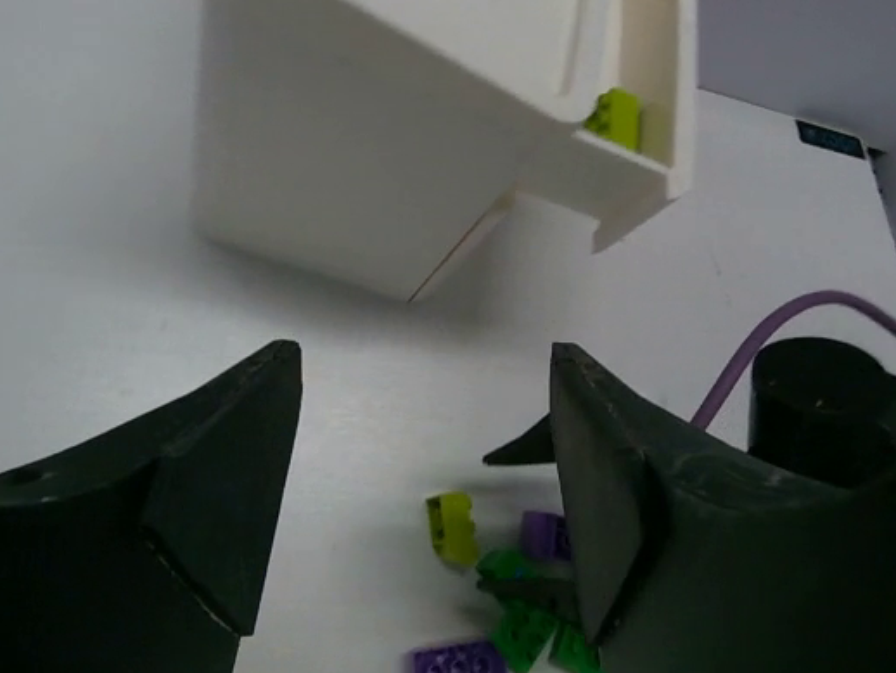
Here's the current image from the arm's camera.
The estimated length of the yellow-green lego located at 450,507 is 4.6 centimeters.
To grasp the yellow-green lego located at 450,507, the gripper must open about 2.9 centimeters.
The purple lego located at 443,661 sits 42.9 centimeters from the camera.
